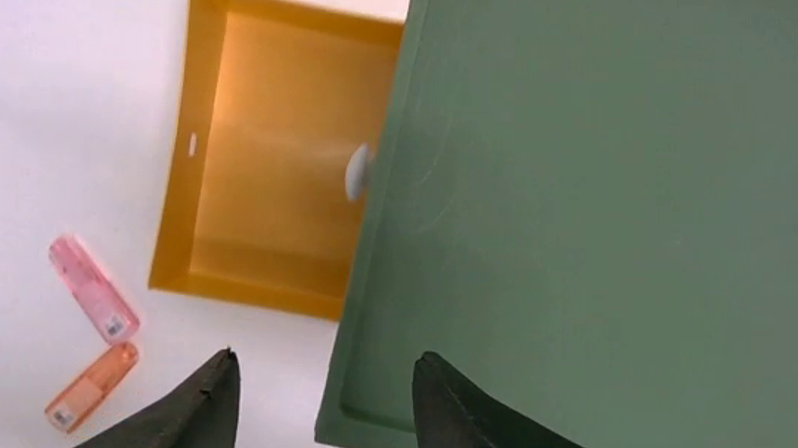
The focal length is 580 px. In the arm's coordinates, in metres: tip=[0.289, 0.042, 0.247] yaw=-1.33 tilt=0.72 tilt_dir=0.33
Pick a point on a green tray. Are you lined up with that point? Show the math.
Green tray: pixel (593, 182)
Where the gripper would land, going straight down: (336, 326)
Offset right in the picture ≈ 0.082 m
Offset up in the picture ≈ 0.047 m
Picture right, in the arm's axes = (cos(yaw), sin(yaw)) = (cos(-1.33), sin(-1.33)) = (0.238, -0.971)
Picture up, in the arm's axes = (-sin(yaw), cos(yaw)) = (0.971, 0.238)
Move = offset right × picture right + offset up × picture up = 0.082 × (0.238, -0.971) + 0.047 × (0.971, 0.238) = (0.065, -0.068) m
Target = tip + move = (0.289, 0.042) + (0.065, -0.068) = (0.354, -0.026) m
Distance to move = √(0.065² + (-0.068)²) = 0.094 m
Lined up (within 0.02 m)? 0.094 ≥ 0.02, so no
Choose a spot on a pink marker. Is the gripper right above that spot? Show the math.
Pink marker: pixel (93, 291)
Where the gripper would land, going straight down: (336, 326)
Offset right in the picture ≈ -0.186 m
Offset up in the picture ≈ -0.024 m (as if seen from straight overhead; perspective puts the point's pixel above the landing spot)
Picture right, in the arm's axes = (cos(yaw), sin(yaw)) = (cos(-1.33), sin(-1.33)) = (0.238, -0.971)
Picture up, in the arm's axes = (-sin(yaw), cos(yaw)) = (0.971, 0.238)
Move = offset right × picture right + offset up × picture up = -0.186 × (0.238, -0.971) + (-0.024) × (0.971, 0.238) = (-0.068, 0.175) m
Target = tip + move = (0.289, 0.042) + (-0.068, 0.175) = (0.221, 0.217) m
Distance to move = √((-0.068)² + 0.175²) = 0.188 m
Lined up (within 0.02 m)? 0.188 ≥ 0.02, so no
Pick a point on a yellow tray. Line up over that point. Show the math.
Yellow tray: pixel (182, 137)
Where the gripper would land, going straight down: (336, 326)
Offset right in the picture ≈ -0.101 m
Offset up in the picture ≈ 0.077 m
Picture right, in the arm's axes = (cos(yaw), sin(yaw)) = (cos(-1.33), sin(-1.33)) = (0.238, -0.971)
Picture up, in the arm's axes = (-sin(yaw), cos(yaw)) = (0.971, 0.238)
Move = offset right × picture right + offset up × picture up = -0.101 × (0.238, -0.971) + 0.077 × (0.971, 0.238) = (0.051, 0.116) m
Target = tip + move = (0.289, 0.042) + (0.051, 0.116) = (0.340, 0.158) m
Distance to move = √(0.051² + 0.116²) = 0.127 m
Already lined up (within 0.02 m)? 0.127 ≥ 0.02, so no
